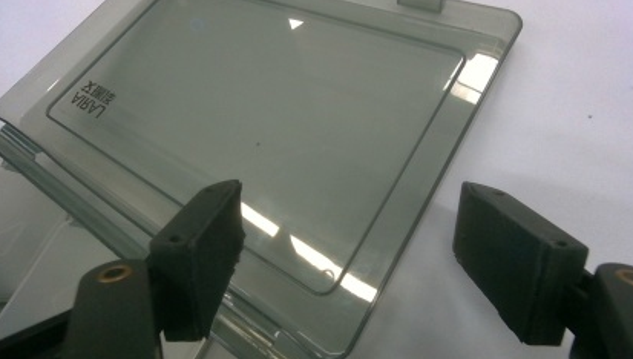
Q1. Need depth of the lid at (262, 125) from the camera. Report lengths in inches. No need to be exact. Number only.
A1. 6

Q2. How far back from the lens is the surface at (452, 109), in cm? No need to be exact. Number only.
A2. 13

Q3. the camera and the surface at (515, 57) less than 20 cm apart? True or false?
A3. True.

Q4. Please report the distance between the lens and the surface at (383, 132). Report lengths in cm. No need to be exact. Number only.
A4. 13

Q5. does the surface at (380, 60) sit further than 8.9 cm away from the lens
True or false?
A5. True.

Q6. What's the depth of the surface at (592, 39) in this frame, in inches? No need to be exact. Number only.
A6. 5

